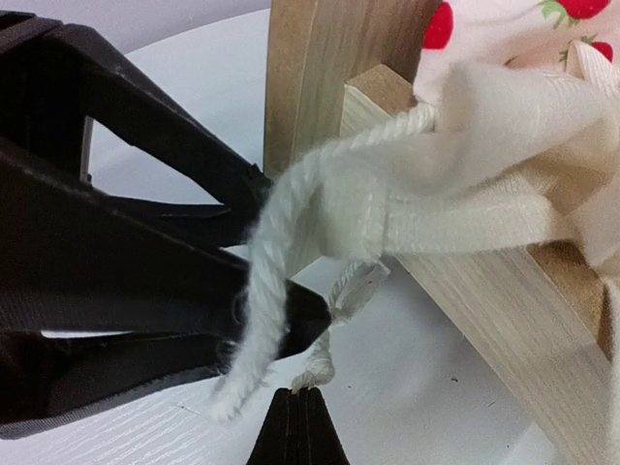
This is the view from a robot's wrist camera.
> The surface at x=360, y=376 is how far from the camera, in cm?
It's roughly 15.1 centimeters from the lens.
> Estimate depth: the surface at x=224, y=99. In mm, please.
That's 257 millimeters.
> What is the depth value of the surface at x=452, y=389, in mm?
About 147 millimeters from the camera.
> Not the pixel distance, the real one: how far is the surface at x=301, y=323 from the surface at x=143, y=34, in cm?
Just about 42.7 centimeters.
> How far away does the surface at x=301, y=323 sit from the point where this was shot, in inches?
The surface at x=301, y=323 sits about 2.5 inches away.
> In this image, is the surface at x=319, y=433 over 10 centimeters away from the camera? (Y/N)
N
